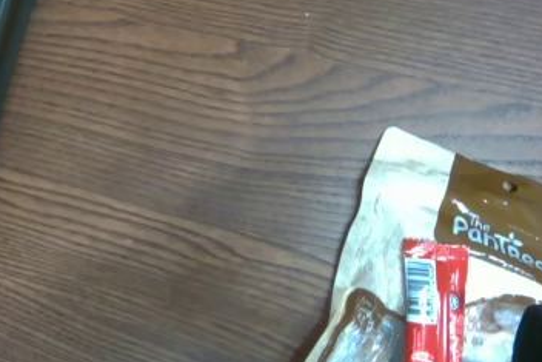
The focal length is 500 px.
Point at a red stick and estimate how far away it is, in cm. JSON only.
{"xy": [431, 339], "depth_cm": 25.1}
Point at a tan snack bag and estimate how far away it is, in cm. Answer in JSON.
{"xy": [487, 241], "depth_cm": 27.0}
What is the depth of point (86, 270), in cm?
32.0
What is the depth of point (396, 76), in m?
0.318
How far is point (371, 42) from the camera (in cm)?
32.4
